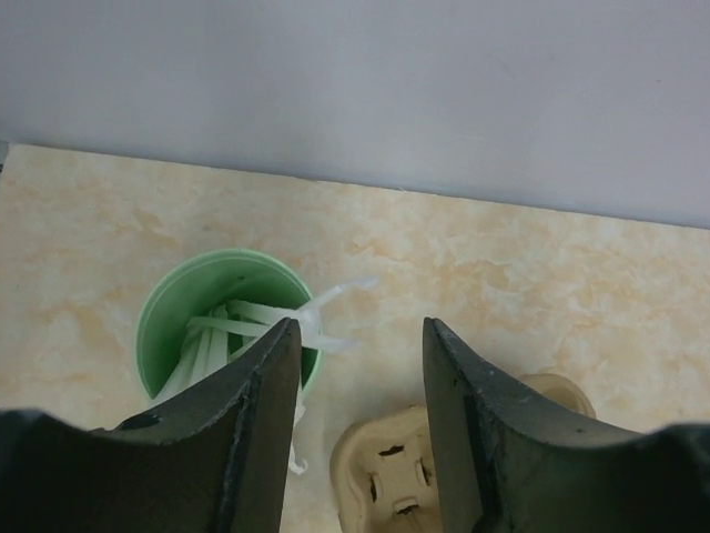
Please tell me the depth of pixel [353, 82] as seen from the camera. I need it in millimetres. 347
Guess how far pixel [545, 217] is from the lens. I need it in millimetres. 508
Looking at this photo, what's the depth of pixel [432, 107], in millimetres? 369
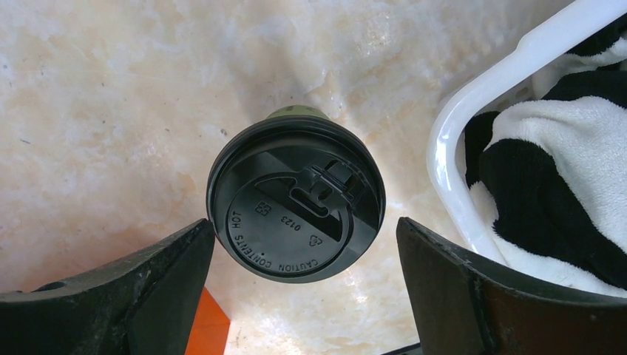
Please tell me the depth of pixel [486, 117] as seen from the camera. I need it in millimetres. 223
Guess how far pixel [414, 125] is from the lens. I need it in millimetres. 259
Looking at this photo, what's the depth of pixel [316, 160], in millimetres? 131
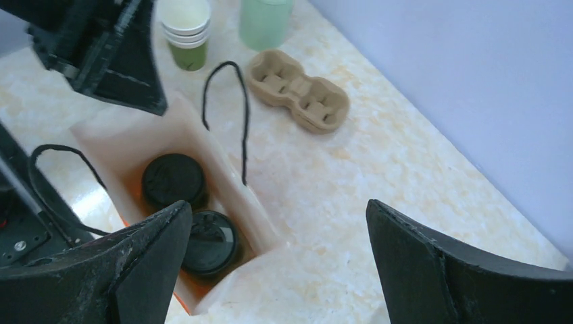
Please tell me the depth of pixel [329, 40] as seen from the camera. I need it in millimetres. 734
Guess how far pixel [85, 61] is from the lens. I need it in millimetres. 205
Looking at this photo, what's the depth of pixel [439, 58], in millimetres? 613
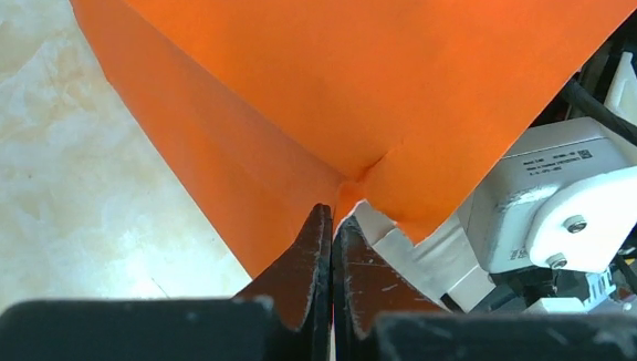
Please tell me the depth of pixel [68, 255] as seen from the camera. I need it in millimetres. 325
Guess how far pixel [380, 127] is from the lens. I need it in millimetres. 139
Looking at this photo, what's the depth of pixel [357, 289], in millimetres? 83
